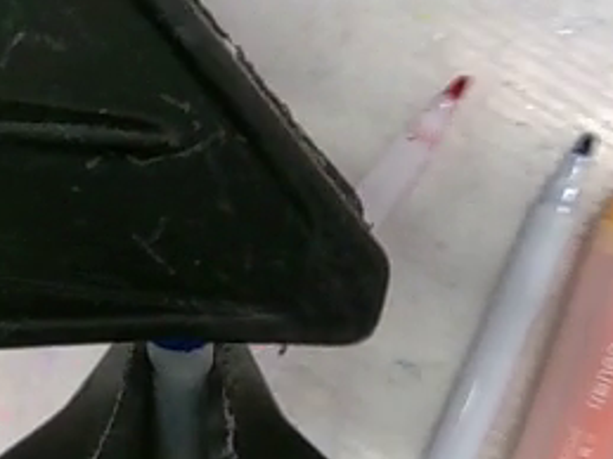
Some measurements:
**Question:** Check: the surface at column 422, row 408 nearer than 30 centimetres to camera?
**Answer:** Yes.

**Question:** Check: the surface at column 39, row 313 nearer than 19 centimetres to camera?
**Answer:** Yes.

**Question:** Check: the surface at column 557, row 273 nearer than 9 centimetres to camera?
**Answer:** No.

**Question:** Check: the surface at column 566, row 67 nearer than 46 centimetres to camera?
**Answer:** Yes.

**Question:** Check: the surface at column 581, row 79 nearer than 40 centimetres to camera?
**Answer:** Yes.

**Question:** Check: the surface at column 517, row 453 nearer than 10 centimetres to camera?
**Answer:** No.

